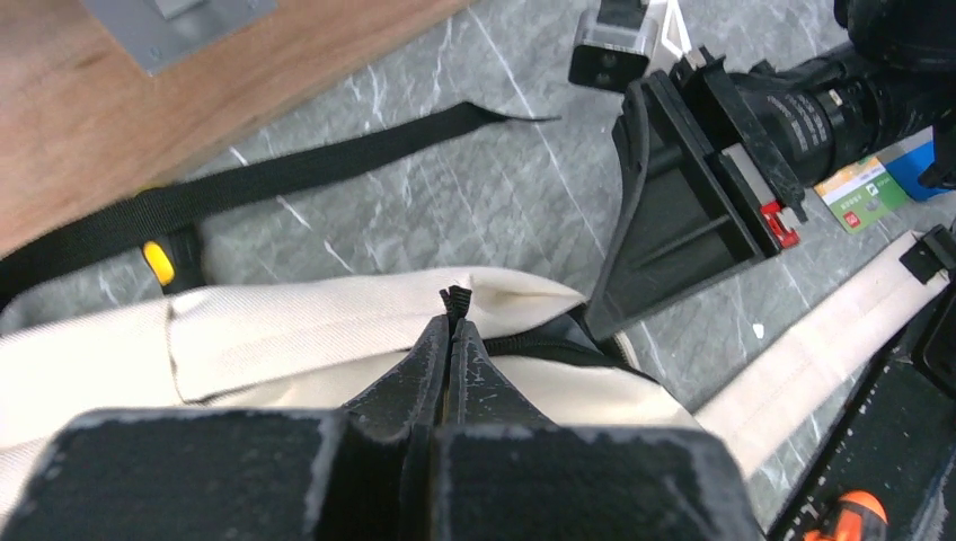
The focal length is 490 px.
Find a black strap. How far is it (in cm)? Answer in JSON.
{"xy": [144, 216], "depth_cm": 26.3}
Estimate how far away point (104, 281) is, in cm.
28.0
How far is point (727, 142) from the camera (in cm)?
21.2
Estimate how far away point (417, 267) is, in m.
0.311
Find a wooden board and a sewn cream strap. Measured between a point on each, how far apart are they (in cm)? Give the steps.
Wooden board: pixel (107, 129), depth ≈ 29.6 cm
Sewn cream strap: pixel (781, 388), depth ≈ 32.1 cm
Difference in the image plane ≈ 46.1 cm
Depth difference = 32.1 − 29.6 = 2.5 cm
Total distance = √(difference in the image plane² + depth difference²) = √(46.1² + 2.5²) = 46.2 cm
